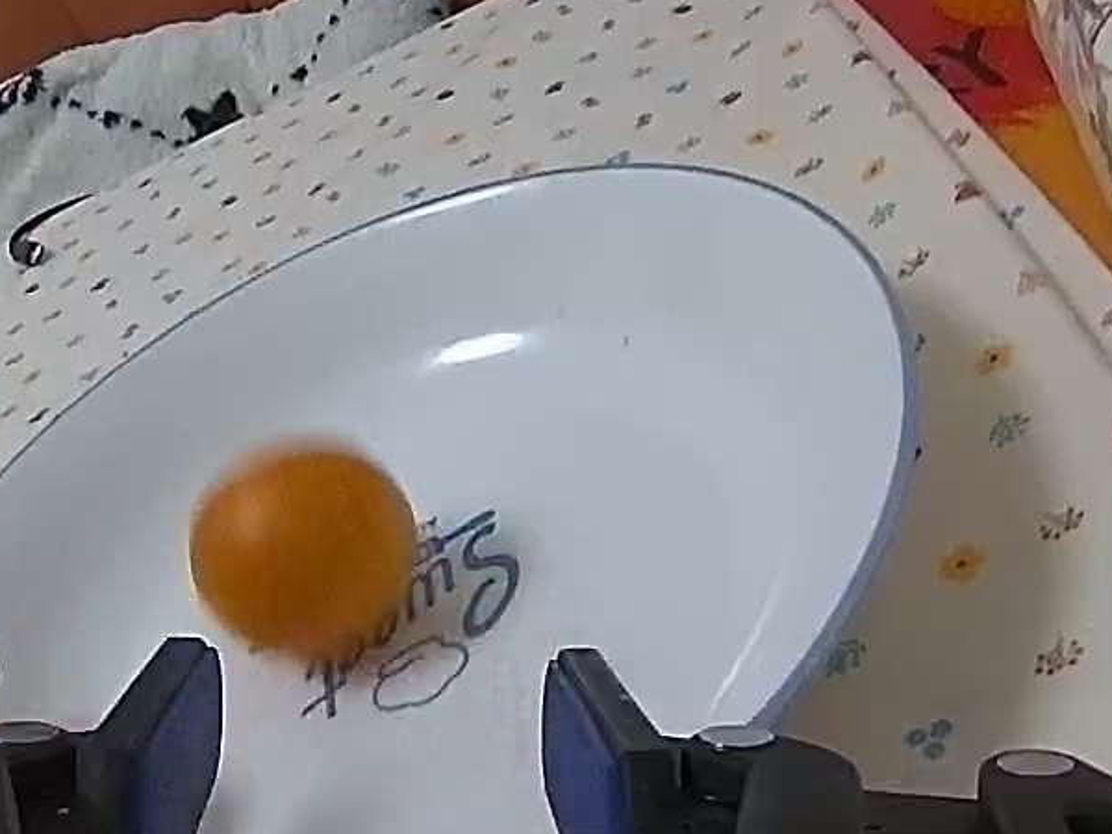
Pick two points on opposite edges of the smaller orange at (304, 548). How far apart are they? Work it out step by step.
True span ≈ 3.8 cm
Opposite edges: (222, 480), (387, 617)
Span in pixels = sqrt((387 - 222)^2 + (617 - 480)^2) = 214 px
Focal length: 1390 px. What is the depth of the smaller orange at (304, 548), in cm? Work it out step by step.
Distance = focal length * true span / span in pixels = 1390 * 3.8 / 214 = 24.7 cm
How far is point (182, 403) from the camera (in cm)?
31.7
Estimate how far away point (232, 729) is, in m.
0.252
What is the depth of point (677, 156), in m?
0.369
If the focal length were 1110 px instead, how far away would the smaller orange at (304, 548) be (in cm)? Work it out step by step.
Distance = focal length * true span / span in pixels = 1110 * 3.8 / 214 = 19.7 cm
